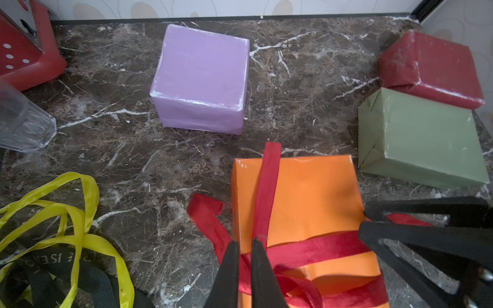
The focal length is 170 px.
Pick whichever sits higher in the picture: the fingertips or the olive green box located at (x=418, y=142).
the olive green box located at (x=418, y=142)
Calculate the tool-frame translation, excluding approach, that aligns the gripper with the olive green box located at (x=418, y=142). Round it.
28 cm right and 2 cm down
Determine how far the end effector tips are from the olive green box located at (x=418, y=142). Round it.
34 cm
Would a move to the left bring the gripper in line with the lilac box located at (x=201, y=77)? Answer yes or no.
yes
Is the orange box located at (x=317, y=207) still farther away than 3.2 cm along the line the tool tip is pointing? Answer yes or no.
yes
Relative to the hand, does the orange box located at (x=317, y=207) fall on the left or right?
right
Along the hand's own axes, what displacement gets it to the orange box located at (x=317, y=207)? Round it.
8 cm right, 4 cm down and 7 cm forward
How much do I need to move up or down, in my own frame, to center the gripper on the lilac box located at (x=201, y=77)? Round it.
7 cm up
